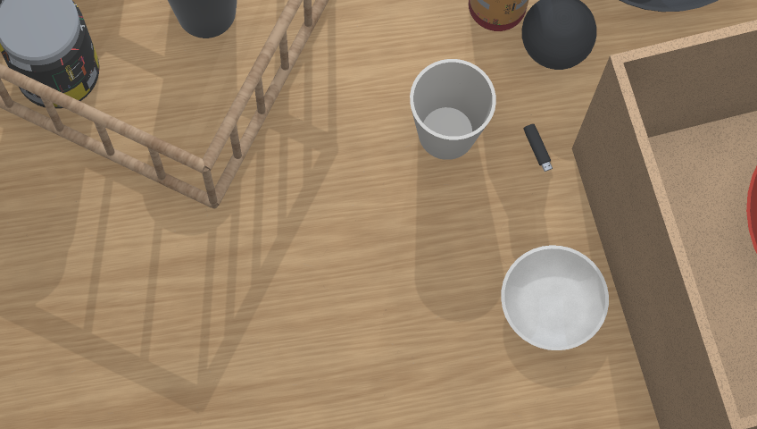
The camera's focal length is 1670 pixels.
From the lens, the bowl at (554, 298) is about 145 centimetres away.
From the lens, the cup at (451, 106) is about 150 centimetres away.
From the lens, the plug at (537, 147) is about 149 centimetres away.
